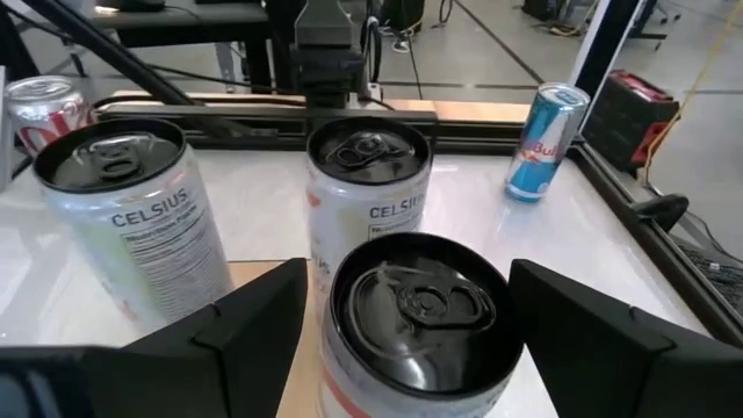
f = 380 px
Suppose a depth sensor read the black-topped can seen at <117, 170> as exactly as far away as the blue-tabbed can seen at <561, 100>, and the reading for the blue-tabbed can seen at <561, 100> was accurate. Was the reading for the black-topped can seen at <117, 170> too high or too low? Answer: too high
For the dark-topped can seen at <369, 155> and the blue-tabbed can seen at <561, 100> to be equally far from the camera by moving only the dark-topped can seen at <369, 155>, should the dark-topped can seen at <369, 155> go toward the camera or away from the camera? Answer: away from the camera
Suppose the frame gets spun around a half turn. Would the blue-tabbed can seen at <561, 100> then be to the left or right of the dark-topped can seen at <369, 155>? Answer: left
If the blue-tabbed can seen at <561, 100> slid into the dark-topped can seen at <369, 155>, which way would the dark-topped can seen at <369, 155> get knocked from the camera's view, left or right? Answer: left
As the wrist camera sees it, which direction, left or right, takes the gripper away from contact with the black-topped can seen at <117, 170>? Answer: right
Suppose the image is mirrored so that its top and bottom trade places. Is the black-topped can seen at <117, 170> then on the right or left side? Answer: left
